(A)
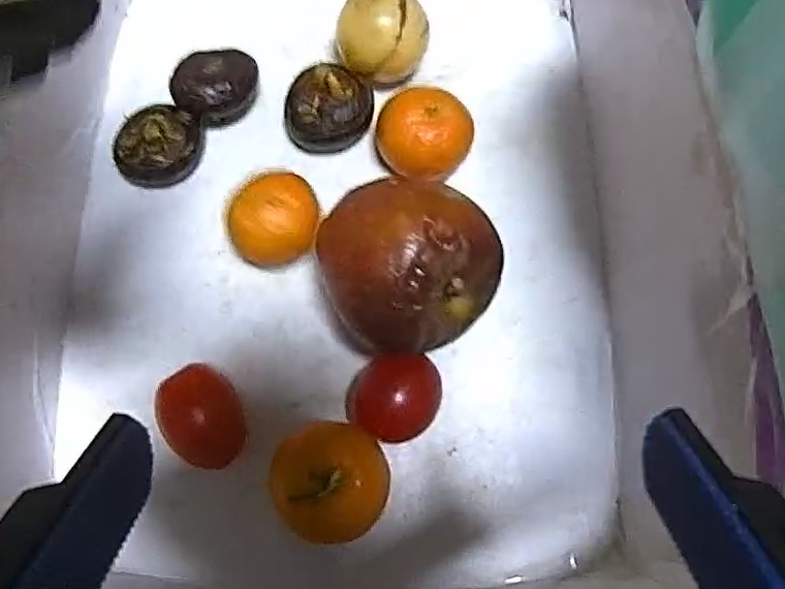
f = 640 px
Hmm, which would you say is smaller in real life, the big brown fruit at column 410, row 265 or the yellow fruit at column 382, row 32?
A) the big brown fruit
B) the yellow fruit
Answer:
B)
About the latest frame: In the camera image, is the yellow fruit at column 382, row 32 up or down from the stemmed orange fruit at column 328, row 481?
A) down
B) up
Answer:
B)
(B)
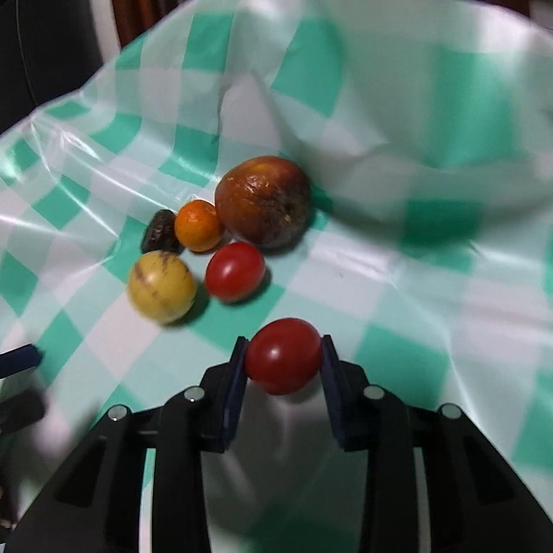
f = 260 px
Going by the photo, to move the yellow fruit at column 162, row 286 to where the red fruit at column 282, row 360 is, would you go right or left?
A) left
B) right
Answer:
B)
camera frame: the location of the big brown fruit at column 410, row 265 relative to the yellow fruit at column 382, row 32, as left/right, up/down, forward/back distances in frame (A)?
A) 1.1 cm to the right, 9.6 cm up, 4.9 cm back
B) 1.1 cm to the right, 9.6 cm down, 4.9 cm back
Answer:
B)
